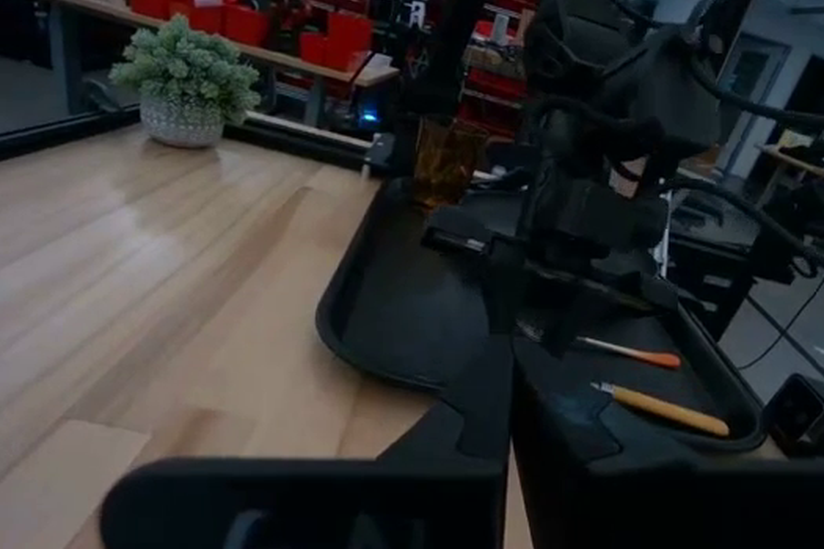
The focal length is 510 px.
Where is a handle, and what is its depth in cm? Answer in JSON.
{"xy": [655, 408], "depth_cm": 38.9}
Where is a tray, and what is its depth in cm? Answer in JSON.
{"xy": [399, 319], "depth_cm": 41.6}
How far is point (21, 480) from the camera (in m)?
0.219
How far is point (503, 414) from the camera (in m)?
0.071
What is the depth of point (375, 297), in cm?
43.7
